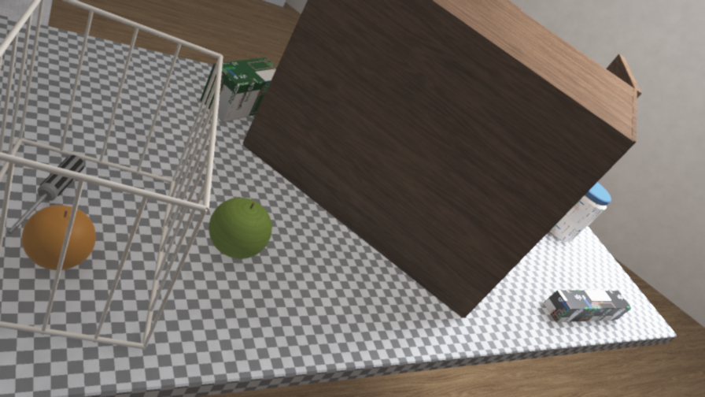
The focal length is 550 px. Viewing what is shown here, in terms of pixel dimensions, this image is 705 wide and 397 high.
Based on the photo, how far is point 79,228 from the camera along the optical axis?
0.581m

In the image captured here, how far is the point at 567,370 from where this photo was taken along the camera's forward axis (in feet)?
7.086

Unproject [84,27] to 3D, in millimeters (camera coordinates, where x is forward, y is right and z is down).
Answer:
(2308, -1119, -715)

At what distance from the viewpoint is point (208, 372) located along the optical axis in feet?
1.969

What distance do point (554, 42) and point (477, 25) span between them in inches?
8.79

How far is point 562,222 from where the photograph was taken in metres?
1.201

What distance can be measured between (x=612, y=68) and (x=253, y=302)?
2.764 feet

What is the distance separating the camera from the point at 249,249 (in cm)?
70.2

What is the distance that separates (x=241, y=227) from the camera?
2.264ft

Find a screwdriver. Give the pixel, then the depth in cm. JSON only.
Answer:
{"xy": [53, 186], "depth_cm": 65.5}

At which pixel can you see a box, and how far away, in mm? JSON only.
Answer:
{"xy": [241, 87], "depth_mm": 916}

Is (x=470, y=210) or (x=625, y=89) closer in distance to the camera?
(x=470, y=210)

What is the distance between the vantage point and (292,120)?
869 mm

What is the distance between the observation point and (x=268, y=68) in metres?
0.998

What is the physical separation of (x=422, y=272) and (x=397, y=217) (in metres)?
0.097

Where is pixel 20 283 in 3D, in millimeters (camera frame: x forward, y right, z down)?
(573, -344, 89)

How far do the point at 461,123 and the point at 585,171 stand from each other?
170 millimetres

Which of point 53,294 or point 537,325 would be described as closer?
point 53,294

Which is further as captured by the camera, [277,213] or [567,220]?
[567,220]
